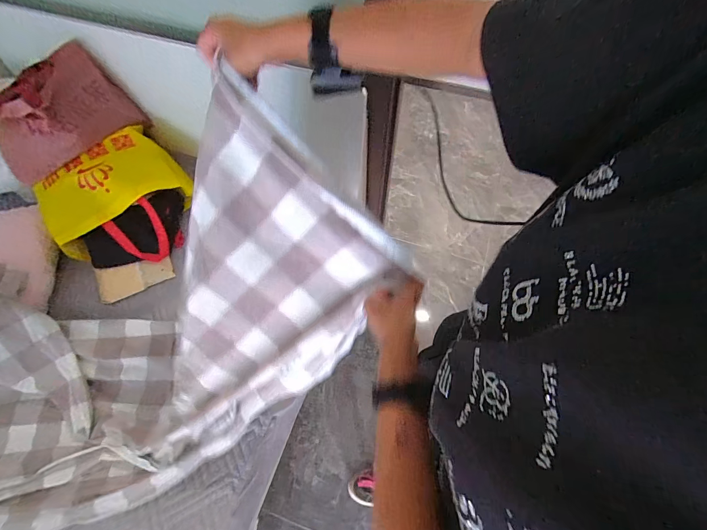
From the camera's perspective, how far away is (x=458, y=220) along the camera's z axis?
1718mm

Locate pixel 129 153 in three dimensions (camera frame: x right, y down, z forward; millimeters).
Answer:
(-607, -301, 895)

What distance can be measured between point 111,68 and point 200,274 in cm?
76.5

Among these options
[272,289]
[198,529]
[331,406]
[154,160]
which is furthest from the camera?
[331,406]

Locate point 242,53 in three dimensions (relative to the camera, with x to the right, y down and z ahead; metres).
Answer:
(-0.144, -0.274, 0.429)

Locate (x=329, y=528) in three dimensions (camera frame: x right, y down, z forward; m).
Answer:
(-0.083, 0.909, 1.142)

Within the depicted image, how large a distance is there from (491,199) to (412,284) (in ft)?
5.01

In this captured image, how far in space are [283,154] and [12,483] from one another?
0.91 m

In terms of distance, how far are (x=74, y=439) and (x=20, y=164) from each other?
0.71 meters

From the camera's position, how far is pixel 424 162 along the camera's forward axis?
1.84 m

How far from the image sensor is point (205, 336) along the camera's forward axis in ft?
1.98

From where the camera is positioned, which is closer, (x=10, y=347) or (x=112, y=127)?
(x=10, y=347)

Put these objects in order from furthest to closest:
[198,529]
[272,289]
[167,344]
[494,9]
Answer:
1. [167,344]
2. [198,529]
3. [272,289]
4. [494,9]

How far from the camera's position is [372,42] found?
0.37 meters

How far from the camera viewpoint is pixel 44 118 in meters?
0.79

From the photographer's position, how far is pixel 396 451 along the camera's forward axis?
309 millimetres

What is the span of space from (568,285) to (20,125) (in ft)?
3.78

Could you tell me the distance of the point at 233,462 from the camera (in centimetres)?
75.4

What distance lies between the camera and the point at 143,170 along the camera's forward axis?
35.99 inches

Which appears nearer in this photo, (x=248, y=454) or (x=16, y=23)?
(x=248, y=454)

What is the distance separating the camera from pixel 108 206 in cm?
89.3

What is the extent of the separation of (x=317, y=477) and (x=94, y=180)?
3.911ft

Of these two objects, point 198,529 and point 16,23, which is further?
point 16,23
